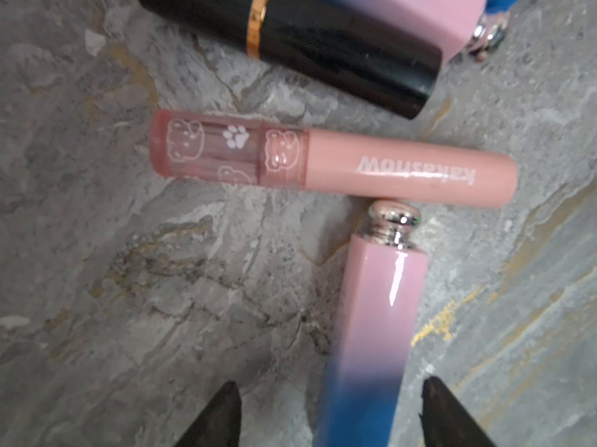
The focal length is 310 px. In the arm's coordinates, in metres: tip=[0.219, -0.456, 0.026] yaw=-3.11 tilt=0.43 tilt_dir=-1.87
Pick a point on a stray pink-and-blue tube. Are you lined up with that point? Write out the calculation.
Stray pink-and-blue tube: at (375, 316)
Going straight down, the gripper lands at: (331, 391)
Error right in the image ≈ 0.012 m
Error up in the image ≈ 0.025 m
Image right, in the arm's axes = (cos(yaw), sin(yaw)) = (cos(-3.11), sin(-3.11)) = (-1.000, -0.032)
Image up, in the arm's axes = (-sin(yaw), cos(yaw)) = (0.032, -1.000)
Move = error right × image right + error up × image up = 0.012 × (-1.000, -0.032) + 0.025 × (0.032, -1.000) = (-0.011, -0.025) m
New position = tip + move = (0.219, -0.456) + (-0.011, -0.025) = (0.208, -0.481) m
Distance to move = √((-0.011)² + (-0.025)²) = 0.027 m
Lined up (within 0.02 m)? 0.027 ≥ 0.02, so no
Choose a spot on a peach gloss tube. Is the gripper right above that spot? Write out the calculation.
Peach gloss tube: at (375, 166)
Going straight down, the gripper lands at: (331, 391)
Error right in the image ≈ 0.012 m
Error up in the image ≈ 0.064 m
Image right, in the arm's axes = (cos(yaw), sin(yaw)) = (cos(-3.11), sin(-3.11)) = (-1.000, -0.032)
Image up, in the arm's axes = (-sin(yaw), cos(yaw)) = (0.032, -1.000)
Move = error right × image right + error up × image up = 0.012 × (-1.000, -0.032) + 0.064 × (0.032, -1.000) = (-0.010, -0.064) m
New position = tip + move = (0.219, -0.456) + (-0.010, -0.064) = (0.209, -0.520) m
Distance to move = √((-0.010)² + (-0.064)²) = 0.065 m
Lined up (within 0.02 m)? 0.065 ≥ 0.02, so no
